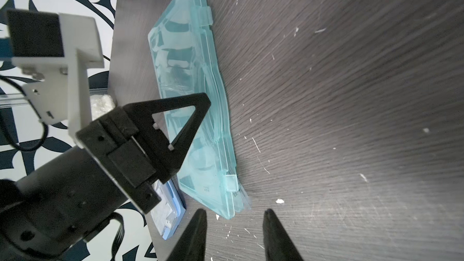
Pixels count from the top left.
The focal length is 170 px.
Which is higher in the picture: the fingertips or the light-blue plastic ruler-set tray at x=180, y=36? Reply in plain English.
In the picture, the light-blue plastic ruler-set tray at x=180, y=36 appears higher than the fingertips.
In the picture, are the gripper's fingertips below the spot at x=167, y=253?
No.
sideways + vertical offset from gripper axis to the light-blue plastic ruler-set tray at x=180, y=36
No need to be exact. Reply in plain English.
You'd move 3 inches to the left and 3 inches up.
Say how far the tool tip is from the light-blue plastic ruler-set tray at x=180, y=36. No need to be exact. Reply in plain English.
About 8 inches.
